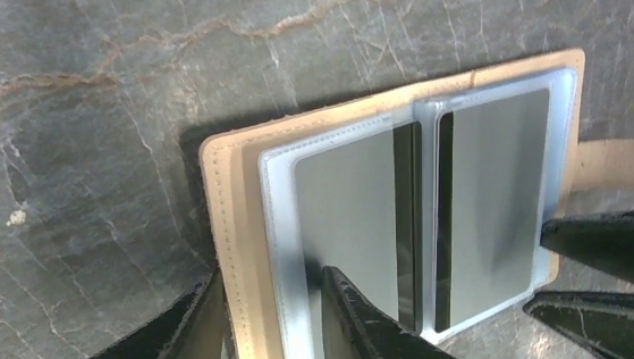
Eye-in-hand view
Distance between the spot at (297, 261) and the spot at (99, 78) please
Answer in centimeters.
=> 7.9 cm
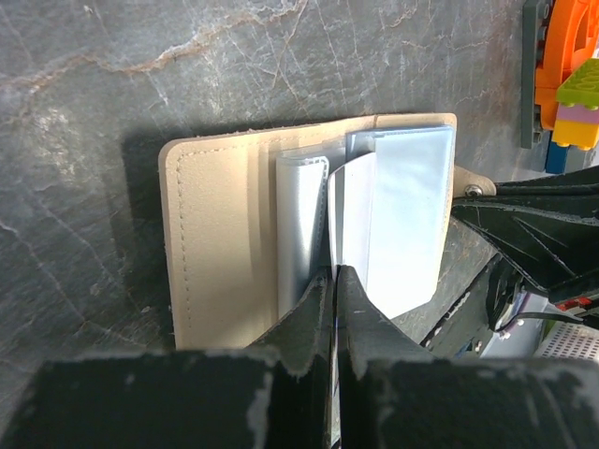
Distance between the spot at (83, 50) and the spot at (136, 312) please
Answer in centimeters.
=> 6.5 cm
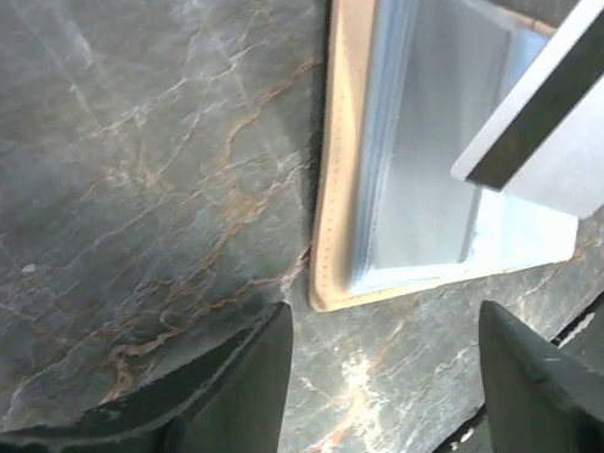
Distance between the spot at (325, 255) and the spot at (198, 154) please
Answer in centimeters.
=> 5.0 cm
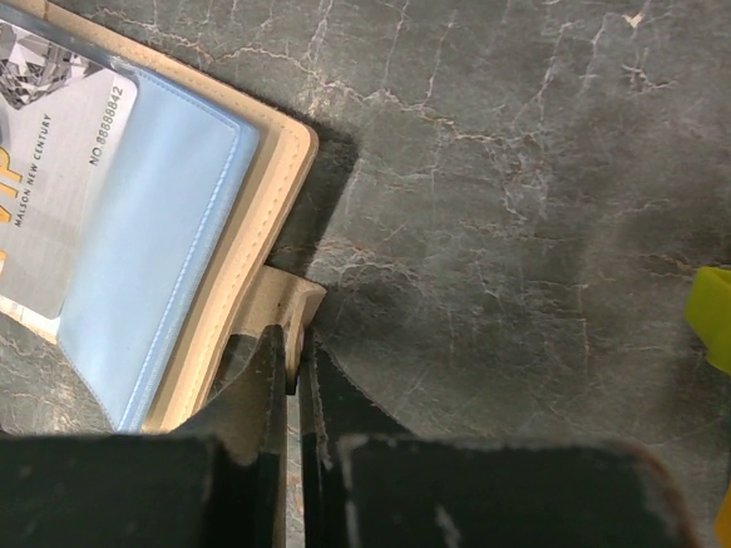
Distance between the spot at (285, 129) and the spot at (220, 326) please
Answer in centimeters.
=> 5.2 cm
